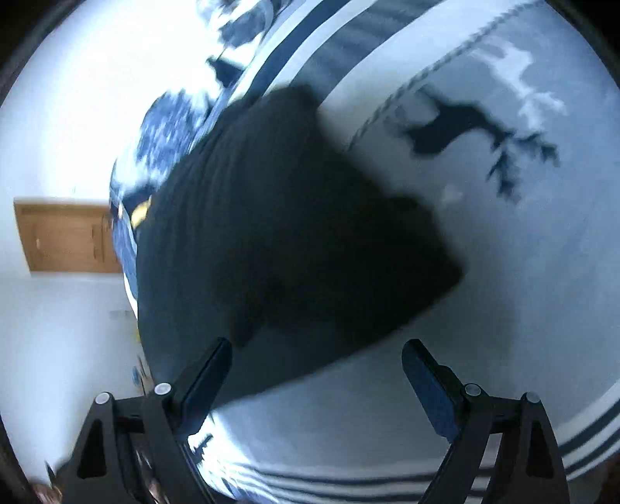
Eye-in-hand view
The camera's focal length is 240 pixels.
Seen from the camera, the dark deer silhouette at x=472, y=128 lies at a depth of 10.1 cm.
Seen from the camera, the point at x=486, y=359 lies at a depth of 10.2 cm.
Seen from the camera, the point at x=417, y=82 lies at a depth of 11.9 cm.
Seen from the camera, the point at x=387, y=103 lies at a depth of 14.0 cm.
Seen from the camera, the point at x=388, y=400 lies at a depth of 14.3 cm.
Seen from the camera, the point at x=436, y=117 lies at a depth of 11.7 cm.
